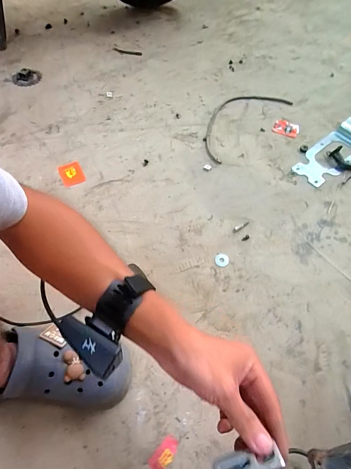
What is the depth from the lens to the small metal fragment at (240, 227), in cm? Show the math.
Opposite edges: (232, 232), (249, 221)
Real size parallel to the image plane ≈ 4.3 cm
Size in pixels = sqrt((249 - 232)^2 + (232 - 221)^2) = 20 px
Focal length ≈ 280 px
Depth = focal length * real size / size in pixels = 280 * 4.3 / 20 = 60.2 cm
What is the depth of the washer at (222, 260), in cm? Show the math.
Opposite edges: (214, 260), (229, 260)
Real size parallel to the image plane ≈ 3.1 cm
Size in pixels = 229 - 214 = 15 px
Depth = focal length * real size / size in pixels = 280 * 3.1 / 15 = 57.9 cm
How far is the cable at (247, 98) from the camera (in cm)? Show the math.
Opposite edges: (212, 161), (287, 99)
Real size parallel to the image plane ≈ 27.3 cm
Size in pixels = sqrt((287 - 212)^2 + (161 - 99)^2) = 97 px
Depth = focal length * real size / size in pixels = 280 * 27.3 / 97 = 78.8 cm
